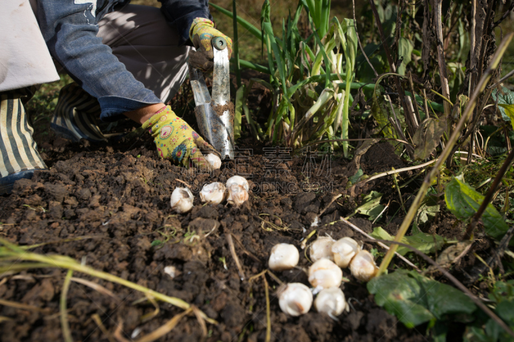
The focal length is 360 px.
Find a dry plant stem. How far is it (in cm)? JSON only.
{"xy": [394, 172], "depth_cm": 63.5}
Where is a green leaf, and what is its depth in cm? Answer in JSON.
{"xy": [417, 298], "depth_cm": 47.5}
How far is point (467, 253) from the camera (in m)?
0.55
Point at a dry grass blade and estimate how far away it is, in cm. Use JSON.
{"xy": [379, 243], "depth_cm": 57.5}
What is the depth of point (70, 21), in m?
0.77
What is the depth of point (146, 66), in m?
1.08
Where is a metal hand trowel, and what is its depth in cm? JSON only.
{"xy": [214, 104], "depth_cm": 80.4}
